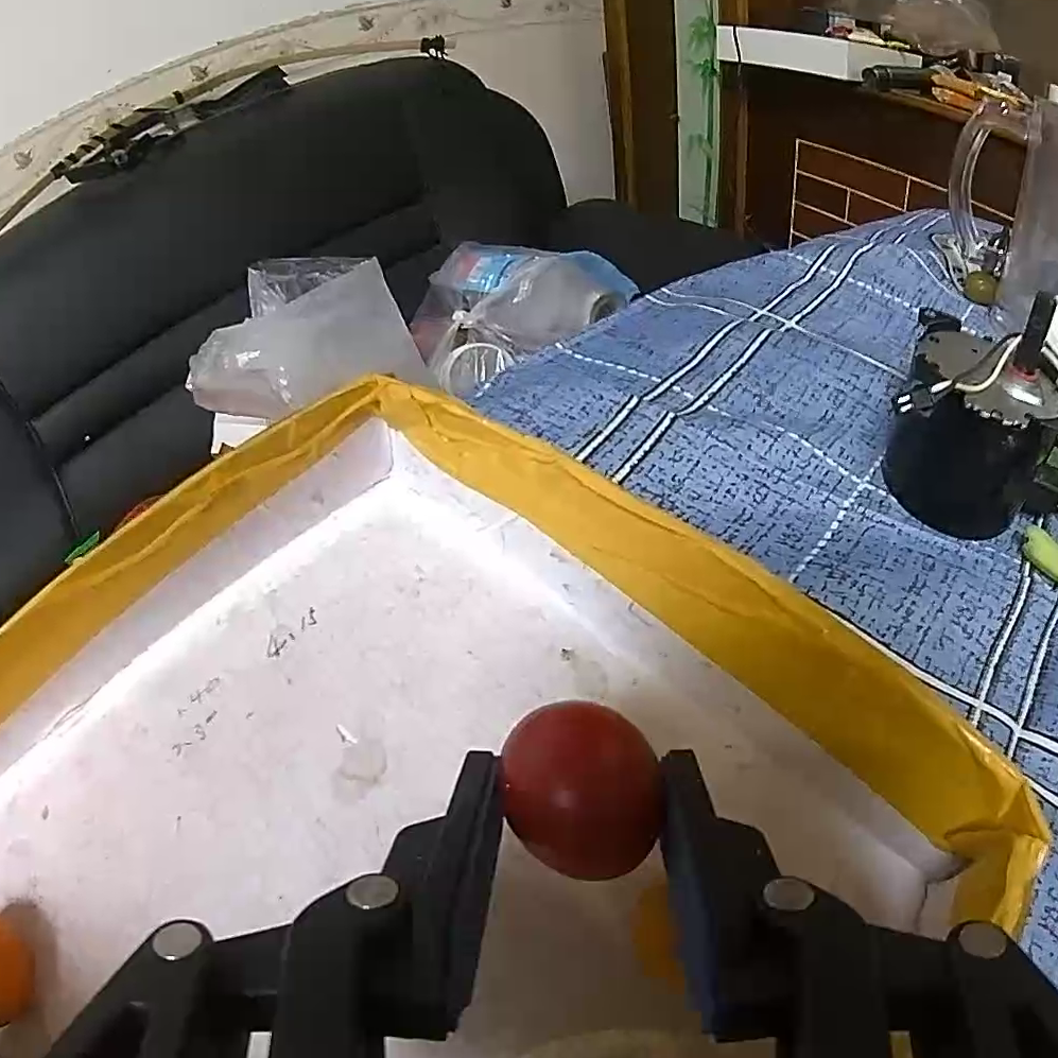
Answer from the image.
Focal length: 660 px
To retreat from the black pot @ <971, 461>, should a gripper at the image's centre head right or left in the picture? Answer: Left
If only the right half of the picture were blacked out, would the tray @ <690, 588> be mostly blacked out too? Answer: Yes
